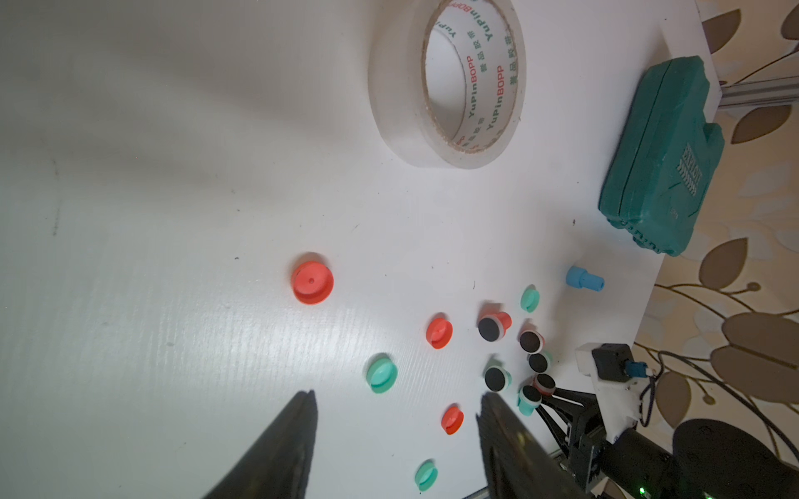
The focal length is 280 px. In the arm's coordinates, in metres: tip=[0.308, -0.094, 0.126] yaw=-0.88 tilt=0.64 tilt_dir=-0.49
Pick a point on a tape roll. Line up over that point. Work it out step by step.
Tape roll: at (431, 139)
Where the gripper would land: (304, 297)
Gap right in the image ≈ 0.066 m
Gap up in the image ≈ 0.091 m
Image right, in the arm's axes = (cos(yaw), sin(yaw)) = (cos(-0.88), sin(-0.88)) = (0.637, -0.771)
Image up, in the arm's axes = (-sin(yaw), cos(yaw)) = (0.771, 0.637)
Move = gap right × image right + gap up × image up = 0.066 × (0.637, -0.771) + 0.091 × (0.771, 0.637) = (0.112, 0.007) m
Goal = tip + move = (0.308, -0.094) + (0.112, 0.007) = (0.420, -0.087) m
Distance to move = √(0.112² + 0.007²) = 0.112 m
Already lined up (within 0.02 m)? 0.112 ≥ 0.02, so no
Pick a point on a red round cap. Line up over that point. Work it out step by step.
Red round cap: at (312, 279)
Where the gripper would land: (304, 297)
Gap right in the image ≈ 0.006 m
Gap up in the image ≈ 0.009 m
Image right, in the arm's axes = (cos(yaw), sin(yaw)) = (cos(-0.88), sin(-0.88)) = (0.637, -0.771)
Image up, in the arm's axes = (-sin(yaw), cos(yaw)) = (0.771, 0.637)
Move = gap right × image right + gap up × image up = 0.006 × (0.637, -0.771) + 0.009 × (0.771, 0.637) = (0.011, 0.001) m
Goal = tip + move = (0.308, -0.094) + (0.011, 0.001) = (0.319, -0.093) m
Distance to move = √(0.011² + 0.001²) = 0.011 m
Already lined up (within 0.02 m)? 0.011 < 0.02, so yes
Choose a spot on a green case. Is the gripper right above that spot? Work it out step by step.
Green case: at (667, 158)
Where the gripper would land: (304, 297)
Gap right in the image ≈ 0.423 m
Gap up in the image ≈ 0.091 m
Image right, in the arm's axes = (cos(yaw), sin(yaw)) = (cos(-0.88), sin(-0.88)) = (0.637, -0.771)
Image up, in the arm's axes = (-sin(yaw), cos(yaw)) = (0.771, 0.637)
Move = gap right × image right + gap up × image up = 0.423 × (0.637, -0.771) + 0.091 × (0.771, 0.637) = (0.340, -0.268) m
Goal = tip + move = (0.308, -0.094) + (0.340, -0.268) = (0.648, -0.362) m
Distance to move = √(0.340² + (-0.268)²) = 0.433 m
Lined up (within 0.02 m)? 0.433 ≥ 0.02, so no
